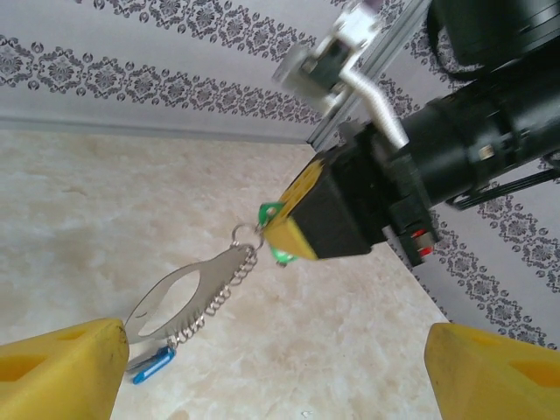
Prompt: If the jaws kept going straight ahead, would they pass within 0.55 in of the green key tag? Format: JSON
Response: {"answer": false}

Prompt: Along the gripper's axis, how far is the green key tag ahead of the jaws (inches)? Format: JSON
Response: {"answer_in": 5.6}

